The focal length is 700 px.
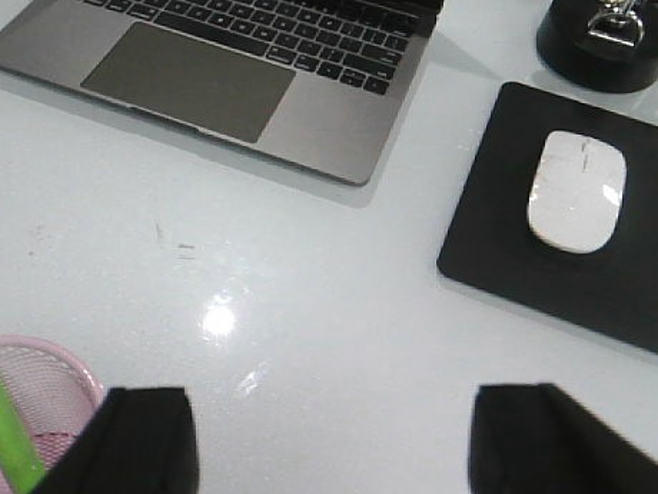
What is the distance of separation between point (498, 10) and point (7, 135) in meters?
0.418

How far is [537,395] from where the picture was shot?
0.104 meters

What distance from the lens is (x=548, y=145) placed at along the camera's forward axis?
49.8cm

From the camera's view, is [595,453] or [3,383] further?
[3,383]

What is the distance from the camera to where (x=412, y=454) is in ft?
1.246

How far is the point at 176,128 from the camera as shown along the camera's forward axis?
50.2 cm

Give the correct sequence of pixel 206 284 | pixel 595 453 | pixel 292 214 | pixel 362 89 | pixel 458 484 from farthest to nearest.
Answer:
pixel 362 89
pixel 292 214
pixel 206 284
pixel 458 484
pixel 595 453

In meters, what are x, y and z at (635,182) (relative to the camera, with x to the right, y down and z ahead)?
(0.221, -0.046, 0.515)

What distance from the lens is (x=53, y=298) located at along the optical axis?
0.412 m

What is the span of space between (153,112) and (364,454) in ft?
0.909

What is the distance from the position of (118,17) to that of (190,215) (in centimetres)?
19.9

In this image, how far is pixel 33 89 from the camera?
0.511 meters

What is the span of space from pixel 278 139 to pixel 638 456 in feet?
1.400

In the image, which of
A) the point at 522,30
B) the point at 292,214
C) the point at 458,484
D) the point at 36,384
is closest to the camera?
the point at 36,384

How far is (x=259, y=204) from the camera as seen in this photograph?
47.0cm

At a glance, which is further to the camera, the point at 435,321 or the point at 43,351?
the point at 435,321

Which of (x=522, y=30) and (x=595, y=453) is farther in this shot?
(x=522, y=30)

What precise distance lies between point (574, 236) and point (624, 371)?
8.8 cm

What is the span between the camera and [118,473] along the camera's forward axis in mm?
87

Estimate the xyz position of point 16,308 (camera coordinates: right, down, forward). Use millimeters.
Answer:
(-180, 35, 406)

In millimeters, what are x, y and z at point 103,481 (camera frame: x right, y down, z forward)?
(-27, 29, 86)

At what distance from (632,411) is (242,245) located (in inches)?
9.87

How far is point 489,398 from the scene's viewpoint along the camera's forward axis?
0.347 feet
